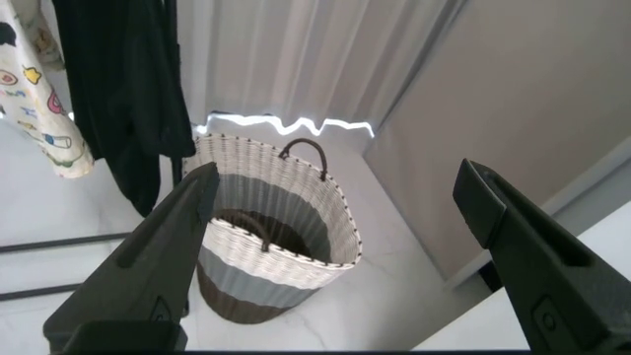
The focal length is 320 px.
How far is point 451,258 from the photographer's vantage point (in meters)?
1.34

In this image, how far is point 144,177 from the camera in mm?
699

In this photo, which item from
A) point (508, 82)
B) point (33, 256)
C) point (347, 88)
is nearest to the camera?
point (33, 256)

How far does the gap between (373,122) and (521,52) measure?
0.94 meters

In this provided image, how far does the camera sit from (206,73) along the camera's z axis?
1.42 m

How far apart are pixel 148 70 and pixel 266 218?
0.73 meters

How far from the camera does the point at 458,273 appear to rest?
129.4cm

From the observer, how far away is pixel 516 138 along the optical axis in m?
1.13

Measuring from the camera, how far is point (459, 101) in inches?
52.08

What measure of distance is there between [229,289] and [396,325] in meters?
0.65

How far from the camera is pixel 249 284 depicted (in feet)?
2.65

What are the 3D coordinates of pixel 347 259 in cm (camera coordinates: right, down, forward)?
(8.3, 21.0, 79.4)

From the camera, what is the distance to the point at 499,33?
1.19 m

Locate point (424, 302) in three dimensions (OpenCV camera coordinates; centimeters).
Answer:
(43.7, 50.3, 125.8)

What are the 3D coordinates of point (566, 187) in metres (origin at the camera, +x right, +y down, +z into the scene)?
(0.798, 0.041, 0.999)

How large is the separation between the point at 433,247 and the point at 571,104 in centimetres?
74.1

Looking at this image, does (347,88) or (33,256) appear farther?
(347,88)

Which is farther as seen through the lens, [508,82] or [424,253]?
[424,253]

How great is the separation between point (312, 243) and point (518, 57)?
3.199 feet

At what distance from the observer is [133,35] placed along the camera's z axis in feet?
1.36

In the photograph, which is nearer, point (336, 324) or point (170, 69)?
point (170, 69)

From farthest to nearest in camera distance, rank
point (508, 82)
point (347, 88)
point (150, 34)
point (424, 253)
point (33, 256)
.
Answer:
point (347, 88)
point (424, 253)
point (508, 82)
point (33, 256)
point (150, 34)

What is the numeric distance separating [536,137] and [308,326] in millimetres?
1000
